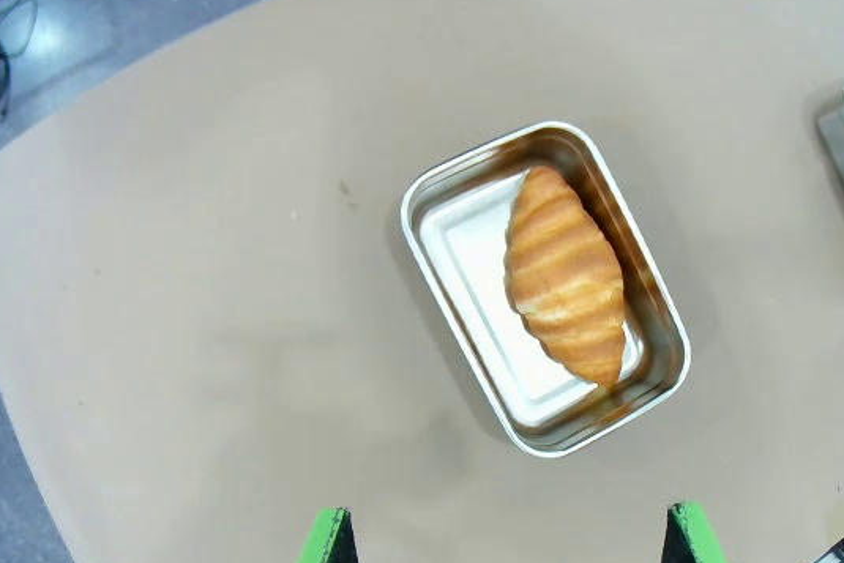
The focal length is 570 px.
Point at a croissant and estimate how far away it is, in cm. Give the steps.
Position in the image: (563, 272)
Endpoints: (558, 173), (569, 371)
Size in pixels = √((569 − 558)² + (371 − 173)²) = 198 px
Physical size ≈ 12.7 cm
Distance = focal length × physical size ÷ size in pixels = 570 × 12.7 ÷ 198 = 36.6 cm
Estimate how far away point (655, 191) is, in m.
0.388
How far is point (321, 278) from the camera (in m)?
0.360
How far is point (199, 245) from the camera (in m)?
0.347
